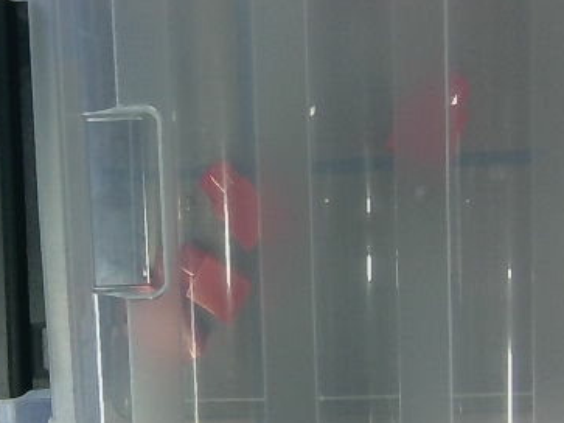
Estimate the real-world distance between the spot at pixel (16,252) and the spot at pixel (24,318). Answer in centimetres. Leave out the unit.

3.0

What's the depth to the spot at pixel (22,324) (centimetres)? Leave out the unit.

31.1

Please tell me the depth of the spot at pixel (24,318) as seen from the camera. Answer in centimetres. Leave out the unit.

31.1

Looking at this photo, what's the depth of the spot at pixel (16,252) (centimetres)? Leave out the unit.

30.6

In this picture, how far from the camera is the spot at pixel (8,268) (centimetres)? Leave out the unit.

30.5

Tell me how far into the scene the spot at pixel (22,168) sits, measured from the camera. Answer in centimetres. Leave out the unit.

30.7

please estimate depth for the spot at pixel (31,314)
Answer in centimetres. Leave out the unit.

31.5

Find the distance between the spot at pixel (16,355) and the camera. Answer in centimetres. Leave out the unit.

30.9

